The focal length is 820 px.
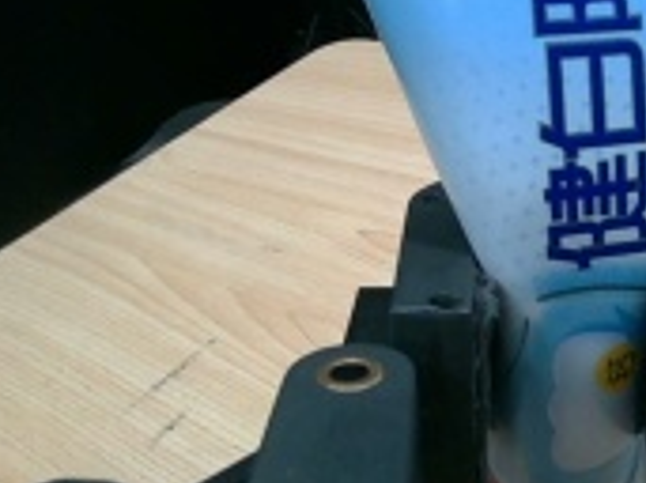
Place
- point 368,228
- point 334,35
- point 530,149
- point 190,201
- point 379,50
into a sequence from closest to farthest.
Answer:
point 530,149 → point 368,228 → point 190,201 → point 379,50 → point 334,35

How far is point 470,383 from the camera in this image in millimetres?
78

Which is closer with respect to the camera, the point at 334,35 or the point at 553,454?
the point at 553,454

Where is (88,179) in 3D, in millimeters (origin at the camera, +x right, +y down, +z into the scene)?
(-416, -117, 1603)

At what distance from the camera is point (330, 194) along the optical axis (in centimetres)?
40.2

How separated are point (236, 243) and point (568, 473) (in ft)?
1.000

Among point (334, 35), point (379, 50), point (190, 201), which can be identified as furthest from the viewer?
point (334, 35)

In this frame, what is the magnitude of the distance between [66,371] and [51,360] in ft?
0.039

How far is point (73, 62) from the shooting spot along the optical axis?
1.487 metres

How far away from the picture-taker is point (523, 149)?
7.7cm

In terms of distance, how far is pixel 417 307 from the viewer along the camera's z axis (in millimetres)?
77

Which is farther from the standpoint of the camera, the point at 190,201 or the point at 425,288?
the point at 190,201

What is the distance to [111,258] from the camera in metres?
0.399

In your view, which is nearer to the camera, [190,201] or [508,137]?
[508,137]

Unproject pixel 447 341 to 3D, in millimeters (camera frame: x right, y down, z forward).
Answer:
(12, 9, 77)

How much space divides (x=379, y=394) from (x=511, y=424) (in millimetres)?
26

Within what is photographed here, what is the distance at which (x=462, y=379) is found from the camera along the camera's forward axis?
78 millimetres

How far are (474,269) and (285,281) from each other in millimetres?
271

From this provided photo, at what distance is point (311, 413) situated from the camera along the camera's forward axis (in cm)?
6.8

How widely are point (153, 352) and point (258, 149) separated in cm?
15.5

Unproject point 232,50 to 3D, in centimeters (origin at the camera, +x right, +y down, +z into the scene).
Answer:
(-17.8, -39.3, 172.9)

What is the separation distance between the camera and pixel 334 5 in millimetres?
1515
